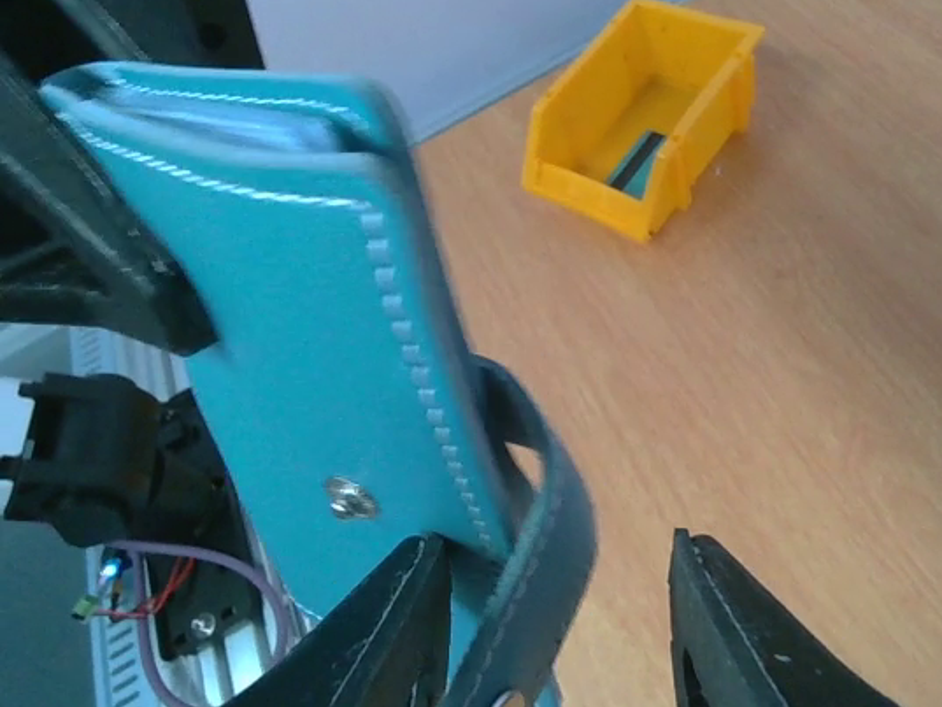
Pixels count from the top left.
- Which way does the bin at (653, 104) travel if it's shoved inward, toward the photo's middle, right or left?
- left
- Would a gripper starting at the right edge of the image have less or more risk of hitting the teal cover at (264, 314) than one at the left edge?
- less
- If you covered the left half of this photo with your hand, would most of the bin at (653, 104) still be visible?
- yes
